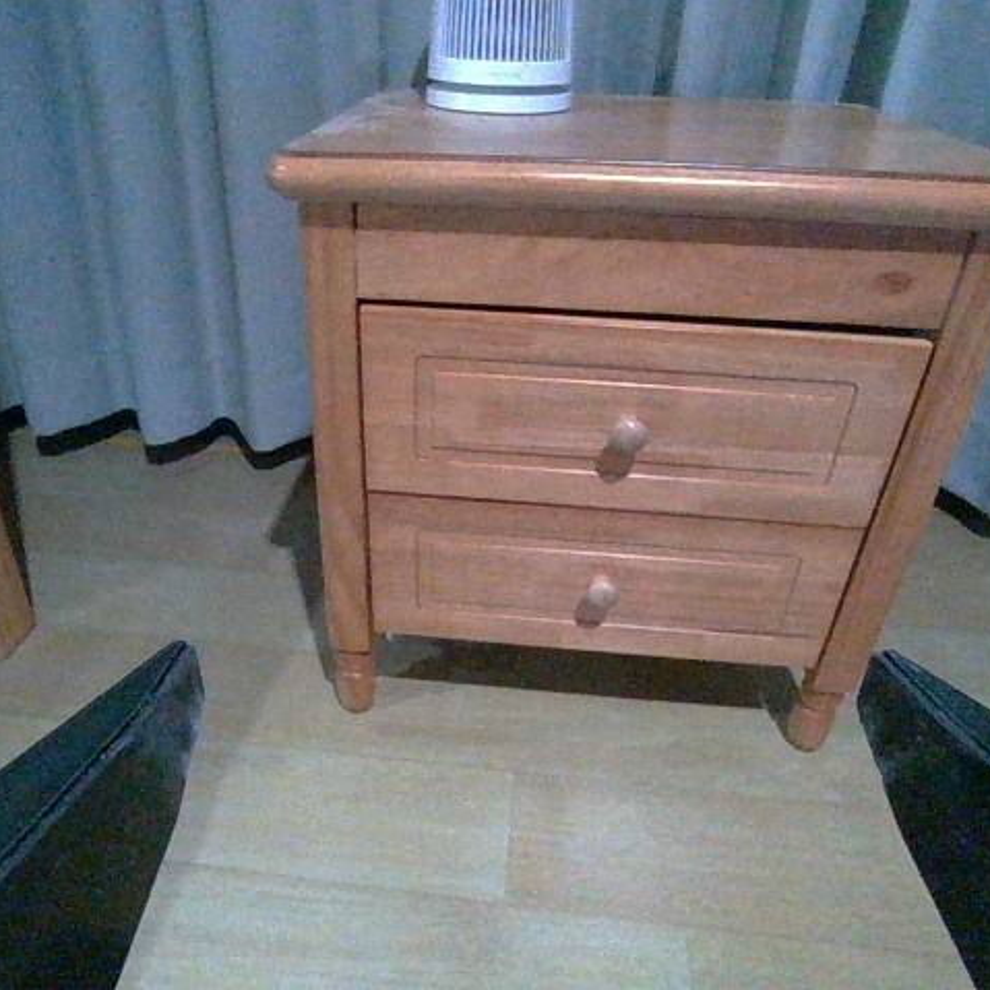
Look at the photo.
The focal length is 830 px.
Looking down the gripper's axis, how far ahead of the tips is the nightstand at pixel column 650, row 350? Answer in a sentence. The approach-axis offset between the TCP and the nightstand at pixel column 650, row 350 is 0.417 m.
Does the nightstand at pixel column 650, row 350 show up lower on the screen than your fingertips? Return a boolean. False.
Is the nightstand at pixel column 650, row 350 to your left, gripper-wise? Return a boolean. false
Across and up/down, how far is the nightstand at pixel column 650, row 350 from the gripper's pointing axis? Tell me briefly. Shift 0.114 m to the right and 0.104 m down.
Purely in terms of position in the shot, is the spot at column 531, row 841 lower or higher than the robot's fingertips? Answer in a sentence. The spot at column 531, row 841 is lower in the shot.
